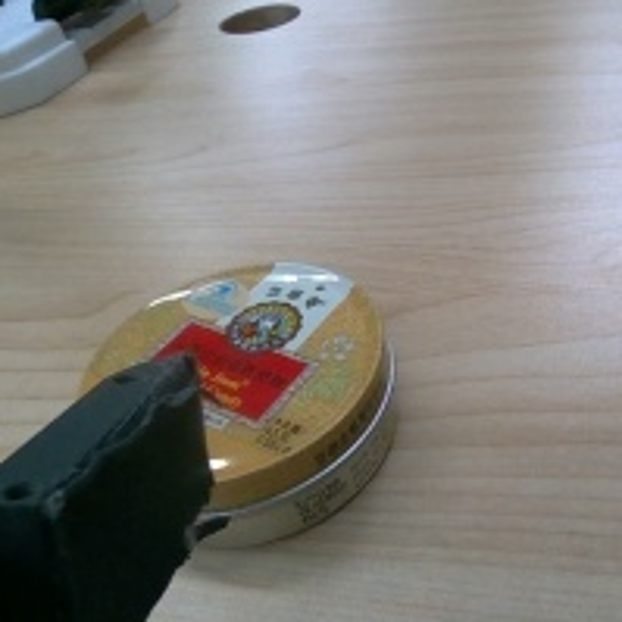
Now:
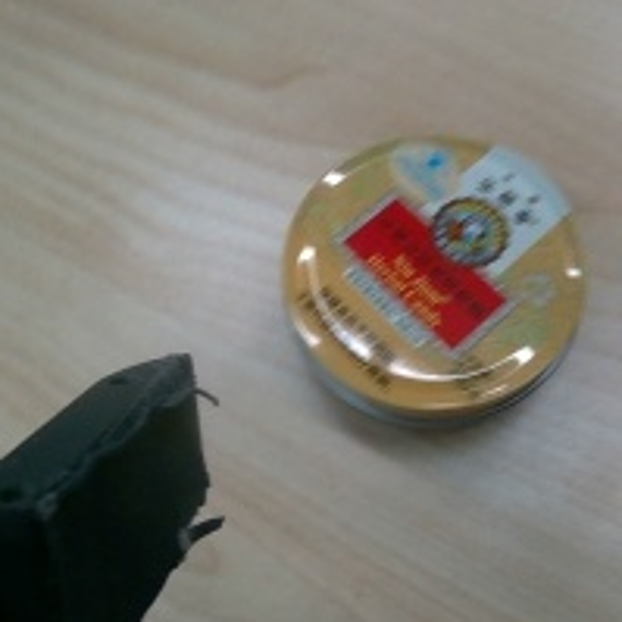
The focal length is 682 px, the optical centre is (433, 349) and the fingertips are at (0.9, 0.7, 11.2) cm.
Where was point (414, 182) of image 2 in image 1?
[207, 308]
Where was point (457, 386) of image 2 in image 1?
[268, 448]
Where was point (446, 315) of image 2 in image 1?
[247, 395]
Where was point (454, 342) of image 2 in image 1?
[259, 413]
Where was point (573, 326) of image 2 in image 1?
[377, 363]
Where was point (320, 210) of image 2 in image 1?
[115, 354]
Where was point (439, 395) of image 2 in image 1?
[250, 462]
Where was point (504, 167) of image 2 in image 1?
[289, 275]
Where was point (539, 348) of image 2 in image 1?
[347, 391]
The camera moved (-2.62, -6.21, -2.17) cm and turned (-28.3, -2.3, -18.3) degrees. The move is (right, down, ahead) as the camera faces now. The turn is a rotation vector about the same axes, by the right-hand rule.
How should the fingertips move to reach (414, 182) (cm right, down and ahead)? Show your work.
Match in image 1: (207, 308)
Lens distortion: small
With the camera's turn undone = (207, 308) rotated by (28.3, 2.3, 18.3) degrees = (285, -149)
Disparity in y = -149 - 182 = -331 px
Pixels from centre = -149 - 349 = -498 px
Depth = (focal length * move down - pixels from centre * move ahead) / disparity = (682 * (-6.21) - (-498) * (-2.17)) / (-331) = (-4235.22 - 1080.66) / (-331) = -5315.88 / (-331) = 16.1 cm
Right of the camera = (x - centre x) * depth / focal length = (414 - 433) * 16.1 / 682 = -0.4 cm
Down from the camera = (y - centre y) * depth / focal length = (182 - 349) * 16.1 / 682 = -3.9 cm
From the fingertips = (right, down, depth) - fingertips = (-0.4, -3.9, 16.1) - (0.9, 0.7, 11.2) = (-1.3, -4.6, 4.9) cm
Would closing now pinch that exact spot? no
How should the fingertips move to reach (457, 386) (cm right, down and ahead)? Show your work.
Match in image 1: (268, 448)
Lens distortion: small
With the camera's turn undone = (268, 448) rotated by (28.3, 2.3, 18.3) degrees = (319, 49)
Disparity in y = 49 - 386 = -337 px
Pixels from centre = 49 - 349 = -300 px
Depth = (focal length * move down - pixels from centre * move ahead) / disparity = (682 * (-6.21) - (-300) * (-2.17)) / (-337) = (-4235.22 - 651) / (-337) = -4886.22 / (-337) = 14.5 cm
Right of the camera = (x - centre x) * depth / focal length = (457 - 433) * 14.5 / 682 = 0.5 cm
Down from the camera = (y - centre y) * depth / focal length = (386 - 349) * 14.5 / 682 = 0.8 cm
From the fingertips = (right, down, depth) - fingertips = (0.5, 0.8, 14.5) - (0.9, 0.7, 11.2) = (-0.4, 0.1, 3.3) cm
Would closing now pinch that exact spot? no
